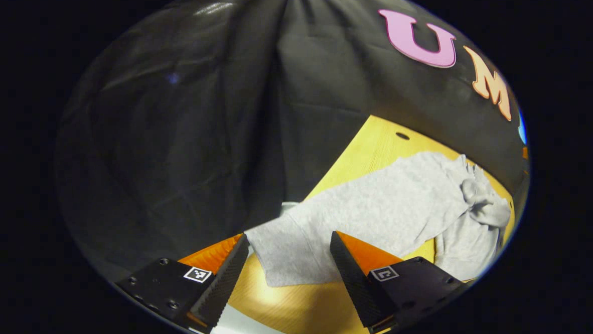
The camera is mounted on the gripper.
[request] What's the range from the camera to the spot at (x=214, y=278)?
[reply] From the lens, the spot at (x=214, y=278) is about 6.3 cm away.
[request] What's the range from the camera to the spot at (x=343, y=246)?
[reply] From the lens, the spot at (x=343, y=246) is about 11.5 cm away.
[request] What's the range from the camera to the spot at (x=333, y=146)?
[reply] From the lens, the spot at (x=333, y=146) is about 72.1 cm away.
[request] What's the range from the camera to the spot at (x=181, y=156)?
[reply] From the lens, the spot at (x=181, y=156) is about 32.4 cm away.
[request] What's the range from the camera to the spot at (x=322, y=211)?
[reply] From the lens, the spot at (x=322, y=211) is about 20.2 cm away.
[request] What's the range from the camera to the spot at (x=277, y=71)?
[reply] From the lens, the spot at (x=277, y=71) is about 53.0 cm away.
